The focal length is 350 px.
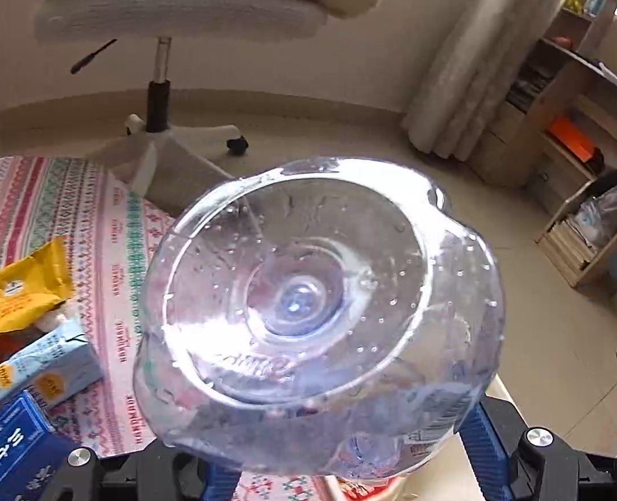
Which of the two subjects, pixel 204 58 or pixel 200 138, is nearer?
pixel 200 138

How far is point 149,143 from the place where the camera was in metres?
0.70

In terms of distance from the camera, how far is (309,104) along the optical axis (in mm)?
1309

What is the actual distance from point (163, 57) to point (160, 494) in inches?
30.22

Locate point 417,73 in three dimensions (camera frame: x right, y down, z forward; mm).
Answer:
(429, -760, 1308)

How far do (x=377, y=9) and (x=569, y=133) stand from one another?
0.94 meters

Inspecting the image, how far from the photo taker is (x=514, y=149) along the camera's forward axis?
50.39 inches

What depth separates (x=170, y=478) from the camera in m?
0.06

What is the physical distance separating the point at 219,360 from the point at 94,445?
0.780ft

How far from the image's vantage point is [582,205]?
3.258ft

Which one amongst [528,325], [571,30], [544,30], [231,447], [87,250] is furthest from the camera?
[571,30]

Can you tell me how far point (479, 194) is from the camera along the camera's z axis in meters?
1.29

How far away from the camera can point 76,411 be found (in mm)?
218

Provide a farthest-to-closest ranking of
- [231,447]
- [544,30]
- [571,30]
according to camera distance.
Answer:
[571,30]
[544,30]
[231,447]

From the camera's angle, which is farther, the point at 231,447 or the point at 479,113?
the point at 479,113

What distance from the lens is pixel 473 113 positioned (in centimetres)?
120.3

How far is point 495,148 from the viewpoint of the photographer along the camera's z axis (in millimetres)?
1315

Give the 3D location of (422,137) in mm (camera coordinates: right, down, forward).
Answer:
(436, -451, 1291)

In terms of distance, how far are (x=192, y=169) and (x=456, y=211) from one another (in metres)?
0.86

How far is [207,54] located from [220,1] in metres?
0.80

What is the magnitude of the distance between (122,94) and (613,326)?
1.96 m

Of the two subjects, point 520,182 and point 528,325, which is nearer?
point 528,325

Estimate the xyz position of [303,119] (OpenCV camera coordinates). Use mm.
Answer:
(-32, -512, 1322)
